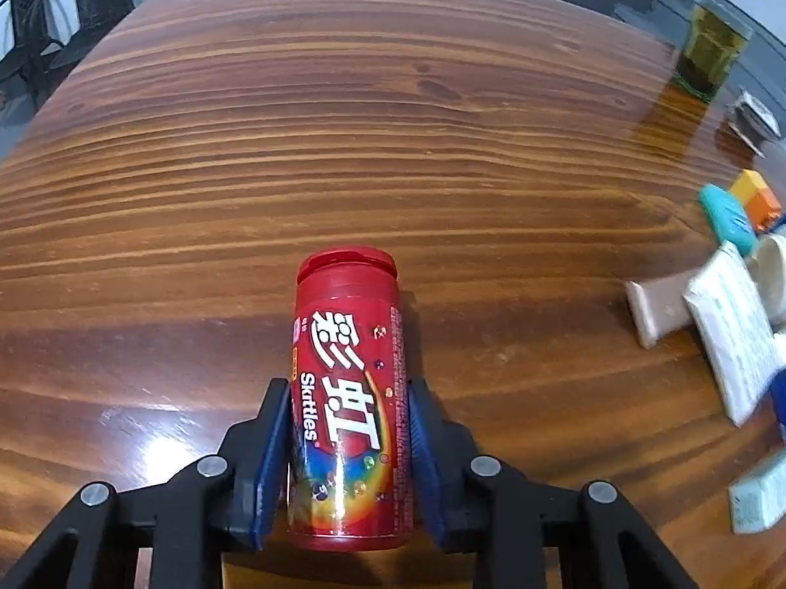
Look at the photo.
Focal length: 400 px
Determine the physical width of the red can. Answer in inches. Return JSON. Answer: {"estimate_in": 1.2}
